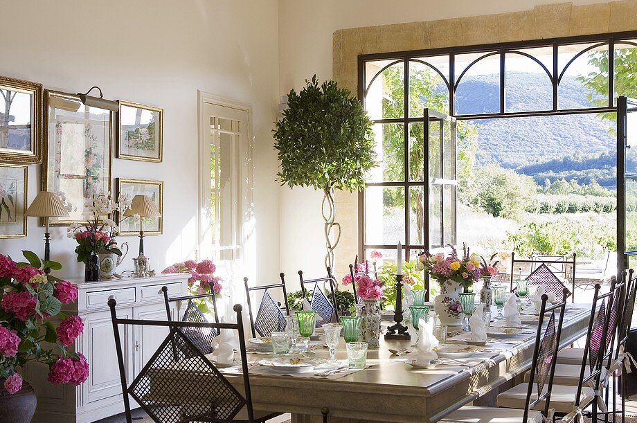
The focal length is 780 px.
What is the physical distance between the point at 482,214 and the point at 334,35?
10517 mm

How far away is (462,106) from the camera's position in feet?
71.6

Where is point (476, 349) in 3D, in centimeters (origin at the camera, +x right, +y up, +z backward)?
(76, -66, -371)

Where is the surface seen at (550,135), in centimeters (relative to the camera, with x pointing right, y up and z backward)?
(573, 188, -1901)

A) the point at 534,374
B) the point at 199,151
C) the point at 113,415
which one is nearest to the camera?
the point at 534,374

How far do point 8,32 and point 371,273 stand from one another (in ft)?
11.5

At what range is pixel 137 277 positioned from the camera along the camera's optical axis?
18.9ft

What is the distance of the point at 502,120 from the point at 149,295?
14.3 m

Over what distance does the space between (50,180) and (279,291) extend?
3.43 m

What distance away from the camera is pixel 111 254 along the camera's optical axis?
561 centimetres

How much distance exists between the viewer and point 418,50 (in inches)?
311

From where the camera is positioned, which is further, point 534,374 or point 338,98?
point 338,98

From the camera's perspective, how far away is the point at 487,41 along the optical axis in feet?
24.9

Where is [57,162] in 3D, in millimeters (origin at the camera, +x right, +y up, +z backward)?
(-1857, 349, -5585)

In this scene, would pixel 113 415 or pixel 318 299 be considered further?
pixel 113 415

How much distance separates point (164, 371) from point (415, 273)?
200 inches

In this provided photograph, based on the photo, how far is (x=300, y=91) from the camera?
7.97m

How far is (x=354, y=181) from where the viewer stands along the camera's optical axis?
763 centimetres

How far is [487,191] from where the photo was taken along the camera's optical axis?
59.6 ft

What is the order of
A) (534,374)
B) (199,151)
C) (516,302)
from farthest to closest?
(199,151) → (516,302) → (534,374)

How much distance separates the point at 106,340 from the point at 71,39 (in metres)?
2.22

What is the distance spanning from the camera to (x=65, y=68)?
5712 mm

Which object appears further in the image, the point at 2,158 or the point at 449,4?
the point at 449,4
